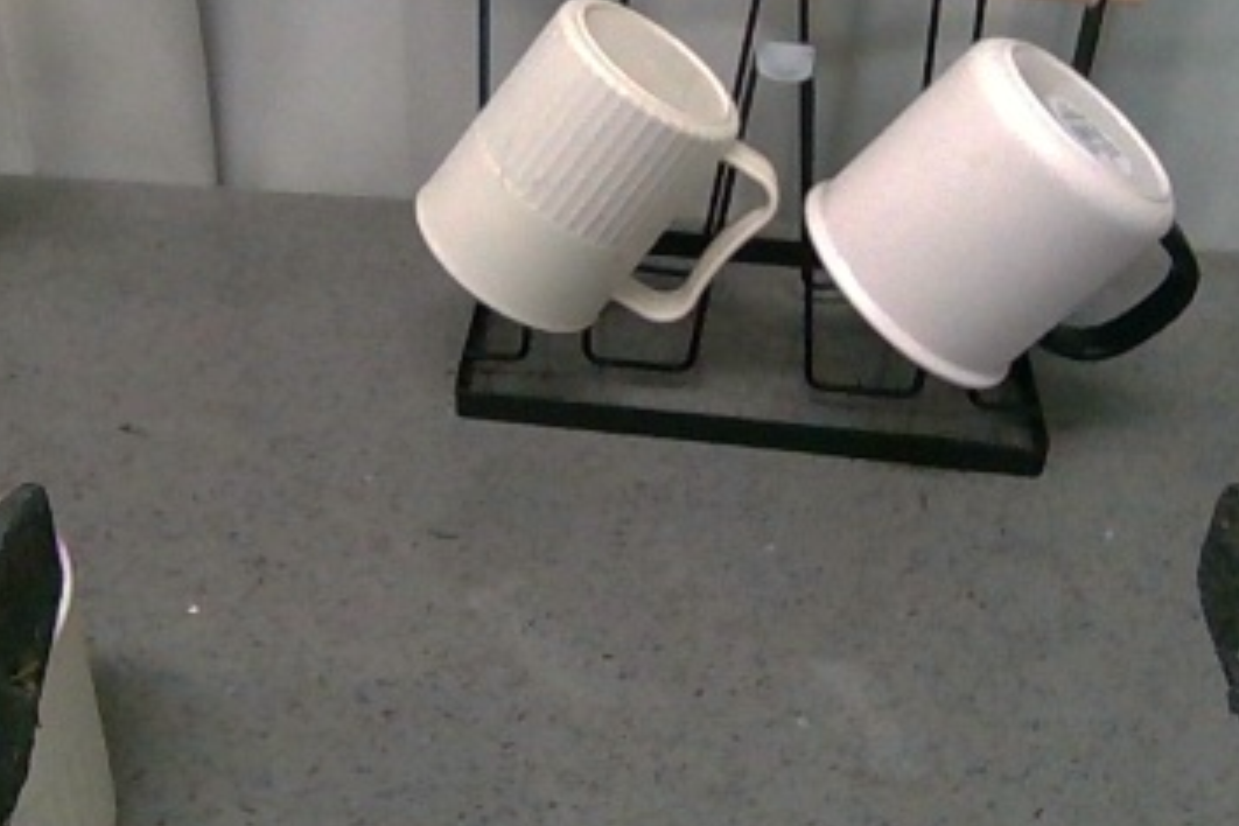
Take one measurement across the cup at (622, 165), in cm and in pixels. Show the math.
Actual size ~ 11.5 cm
Opposite edges: (503, 314), (704, 63)
Size in the image = sqrt((704 - 503)**2 + (314 - 63)**2) = 322 px
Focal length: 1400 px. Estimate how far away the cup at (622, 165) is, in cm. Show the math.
Depth = focal length * actual size / size in the image = 1400 * 11.5 / 322 = 50.0 cm
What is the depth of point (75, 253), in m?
0.65
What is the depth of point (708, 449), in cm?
52.8
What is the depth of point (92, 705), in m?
0.36
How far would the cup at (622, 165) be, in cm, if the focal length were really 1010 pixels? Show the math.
Depth = focal length * actual size / size in the image = 1010 * 11.5 / 322 = 36.1 cm
